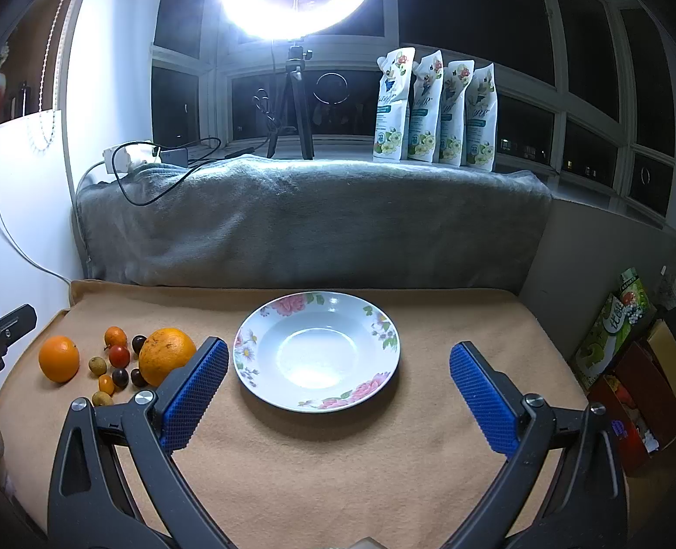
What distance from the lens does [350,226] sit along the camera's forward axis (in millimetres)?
332

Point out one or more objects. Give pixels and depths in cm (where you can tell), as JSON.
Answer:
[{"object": "ring-light tripod", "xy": [300, 104]}, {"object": "white floral plate", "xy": [316, 350], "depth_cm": 30.0}, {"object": "grey blanket-covered ledge", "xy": [309, 222], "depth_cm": 32.6}]

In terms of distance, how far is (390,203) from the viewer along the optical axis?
0.319 meters

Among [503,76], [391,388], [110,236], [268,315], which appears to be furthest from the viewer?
[503,76]

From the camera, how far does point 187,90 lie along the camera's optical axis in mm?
715

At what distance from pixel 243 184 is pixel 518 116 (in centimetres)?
122.2

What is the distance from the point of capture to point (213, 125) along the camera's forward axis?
0.886 m

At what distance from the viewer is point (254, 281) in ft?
1.180

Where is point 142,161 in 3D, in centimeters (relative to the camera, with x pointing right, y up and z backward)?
(-32.0, 18.1, -32.1)

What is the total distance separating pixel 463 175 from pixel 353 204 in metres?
0.154

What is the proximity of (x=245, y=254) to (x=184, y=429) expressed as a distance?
0.957 ft

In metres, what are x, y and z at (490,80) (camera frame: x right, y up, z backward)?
(0.299, 0.375, -0.354)

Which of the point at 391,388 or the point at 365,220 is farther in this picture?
the point at 365,220

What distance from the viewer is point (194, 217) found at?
0.325m

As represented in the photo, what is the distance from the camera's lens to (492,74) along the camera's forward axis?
34.2 cm

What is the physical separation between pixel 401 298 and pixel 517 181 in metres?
0.248

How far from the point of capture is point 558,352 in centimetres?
26.4

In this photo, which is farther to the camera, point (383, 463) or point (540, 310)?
point (540, 310)
